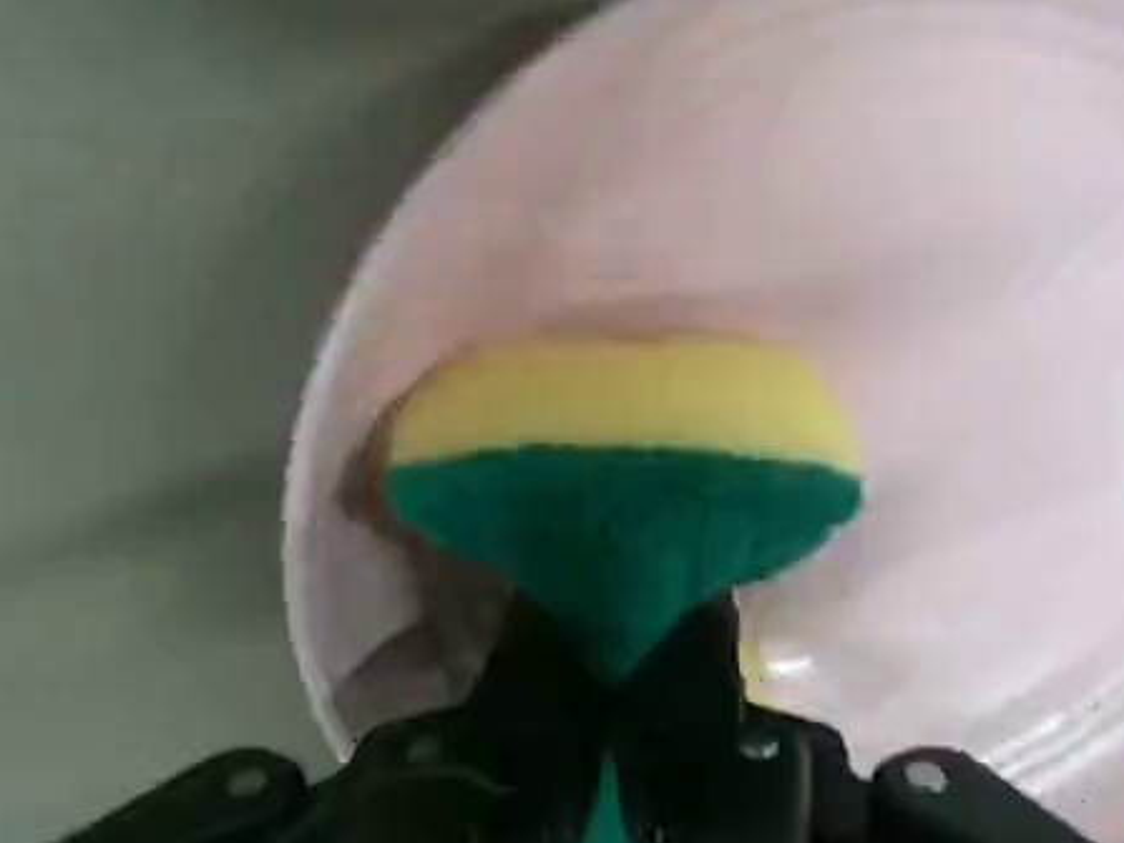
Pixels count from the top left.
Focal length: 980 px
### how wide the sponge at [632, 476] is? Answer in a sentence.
My estimate is 5.6 cm.

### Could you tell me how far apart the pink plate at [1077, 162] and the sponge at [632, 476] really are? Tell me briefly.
Roughly 8.7 cm in a straight line.

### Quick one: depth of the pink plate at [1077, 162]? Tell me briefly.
About 15.6 cm from the camera.

